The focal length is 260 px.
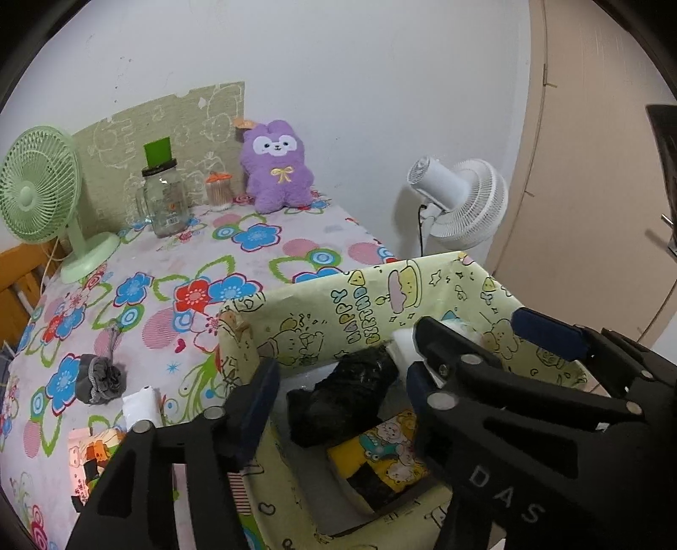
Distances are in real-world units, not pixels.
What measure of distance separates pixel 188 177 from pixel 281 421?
1.844 feet

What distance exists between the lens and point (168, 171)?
35.0 cm

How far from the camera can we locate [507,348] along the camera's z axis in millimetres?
166

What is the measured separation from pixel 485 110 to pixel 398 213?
0.538 meters

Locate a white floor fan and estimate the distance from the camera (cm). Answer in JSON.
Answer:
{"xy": [461, 203], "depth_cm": 61.4}

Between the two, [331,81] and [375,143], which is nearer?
[331,81]

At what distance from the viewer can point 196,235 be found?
1.358 ft

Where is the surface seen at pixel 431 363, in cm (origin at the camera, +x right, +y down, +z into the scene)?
(3.7, 2.8, 10.1)

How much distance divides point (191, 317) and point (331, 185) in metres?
0.529

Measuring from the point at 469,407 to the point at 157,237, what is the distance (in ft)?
1.782

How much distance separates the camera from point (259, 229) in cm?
42.5

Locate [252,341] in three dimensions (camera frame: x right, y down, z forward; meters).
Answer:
(-0.058, 0.030, 0.163)

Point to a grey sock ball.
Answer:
(102,381)

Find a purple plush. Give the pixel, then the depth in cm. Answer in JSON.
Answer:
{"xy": [277, 169], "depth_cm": 44.9}

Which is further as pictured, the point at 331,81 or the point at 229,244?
the point at 331,81

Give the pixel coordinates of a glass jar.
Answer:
(165, 203)

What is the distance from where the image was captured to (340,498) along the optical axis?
13.6cm

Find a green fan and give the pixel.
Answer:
(38, 191)

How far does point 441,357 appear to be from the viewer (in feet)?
0.307

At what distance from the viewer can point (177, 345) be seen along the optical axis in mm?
234

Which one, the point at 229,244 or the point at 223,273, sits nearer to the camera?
the point at 223,273

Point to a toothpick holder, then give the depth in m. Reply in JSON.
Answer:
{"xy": [219, 193], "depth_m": 0.468}

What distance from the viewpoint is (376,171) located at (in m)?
0.684
